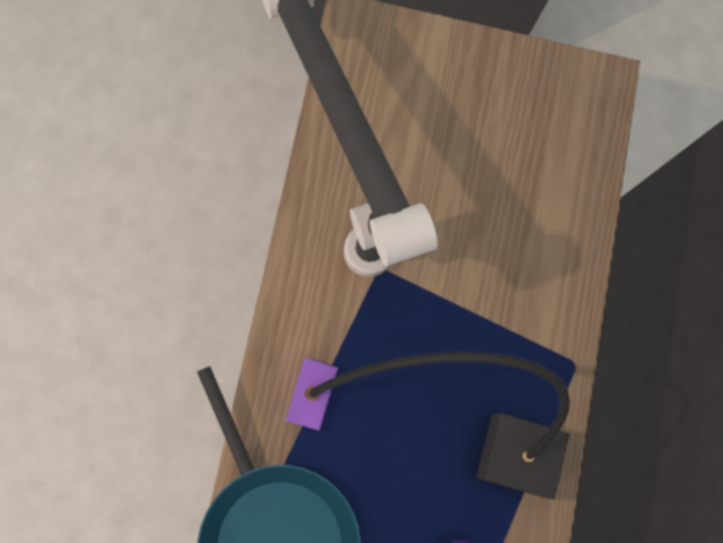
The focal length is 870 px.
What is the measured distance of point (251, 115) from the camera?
7.431 feet

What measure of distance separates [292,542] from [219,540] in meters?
0.11

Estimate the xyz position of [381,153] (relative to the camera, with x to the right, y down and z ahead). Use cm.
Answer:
(2.6, -15.3, 113.1)

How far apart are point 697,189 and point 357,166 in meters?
0.93

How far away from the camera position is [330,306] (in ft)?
4.59

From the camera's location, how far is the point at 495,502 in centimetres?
135.7

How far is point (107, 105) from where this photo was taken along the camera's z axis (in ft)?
7.35

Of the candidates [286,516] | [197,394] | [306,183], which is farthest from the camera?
[197,394]

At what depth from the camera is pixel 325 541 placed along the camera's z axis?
1.32 meters

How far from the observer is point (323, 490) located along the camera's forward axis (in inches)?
51.89

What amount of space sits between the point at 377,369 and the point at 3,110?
1.46 meters

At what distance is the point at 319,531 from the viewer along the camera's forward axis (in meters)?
1.32

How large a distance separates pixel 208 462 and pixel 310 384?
0.85m

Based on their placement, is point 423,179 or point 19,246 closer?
point 423,179

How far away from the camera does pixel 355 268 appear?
1384 mm

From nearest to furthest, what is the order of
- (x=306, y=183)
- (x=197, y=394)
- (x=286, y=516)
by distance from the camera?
(x=286, y=516) < (x=306, y=183) < (x=197, y=394)

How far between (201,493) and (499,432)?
100.4 centimetres

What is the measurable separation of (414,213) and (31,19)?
162.2 cm

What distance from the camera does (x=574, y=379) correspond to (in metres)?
1.41

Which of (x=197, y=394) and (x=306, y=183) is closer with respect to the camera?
(x=306, y=183)

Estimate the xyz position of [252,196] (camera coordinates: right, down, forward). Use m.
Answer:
(-0.278, -0.192, 2.223)

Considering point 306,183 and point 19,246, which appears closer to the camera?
point 306,183

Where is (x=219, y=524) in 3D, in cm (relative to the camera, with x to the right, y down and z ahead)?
(-21.3, 38.0, 131.2)
